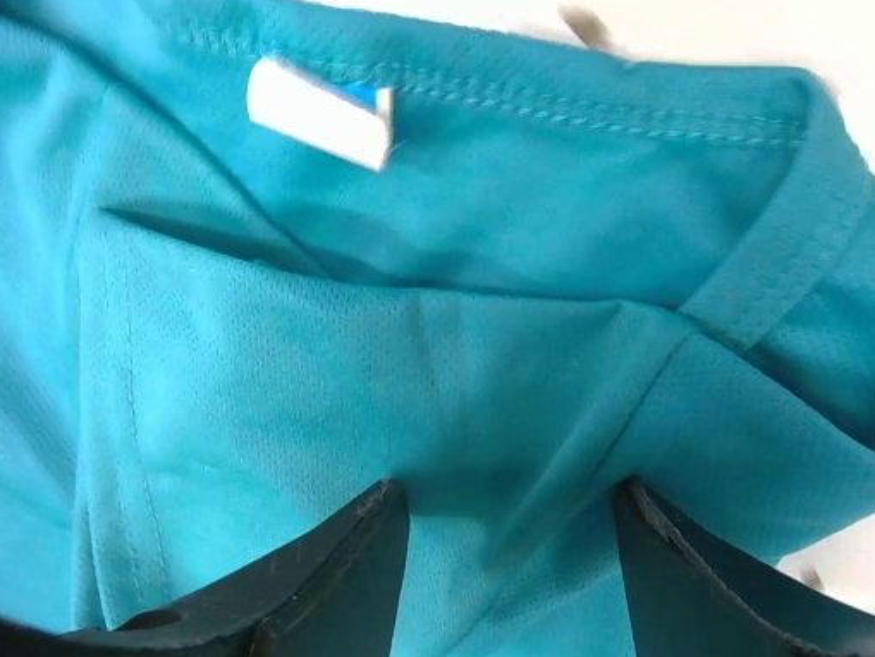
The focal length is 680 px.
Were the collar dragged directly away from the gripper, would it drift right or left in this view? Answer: right
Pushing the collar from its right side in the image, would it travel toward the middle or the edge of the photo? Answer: the middle
